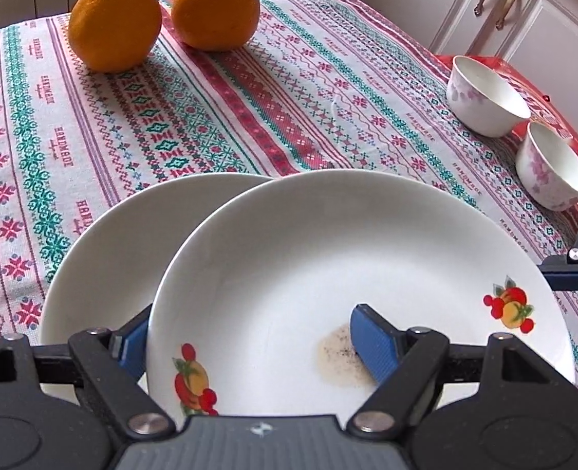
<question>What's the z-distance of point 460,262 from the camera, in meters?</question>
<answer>0.178m</answer>
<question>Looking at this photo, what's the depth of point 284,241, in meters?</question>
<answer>0.163m</answer>
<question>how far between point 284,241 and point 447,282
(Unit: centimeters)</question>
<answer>8.5cm</answer>
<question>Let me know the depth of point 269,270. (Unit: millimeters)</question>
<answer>158mm</answer>
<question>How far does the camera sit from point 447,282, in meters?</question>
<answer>0.179m</answer>
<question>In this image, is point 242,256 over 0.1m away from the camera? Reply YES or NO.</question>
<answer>YES</answer>
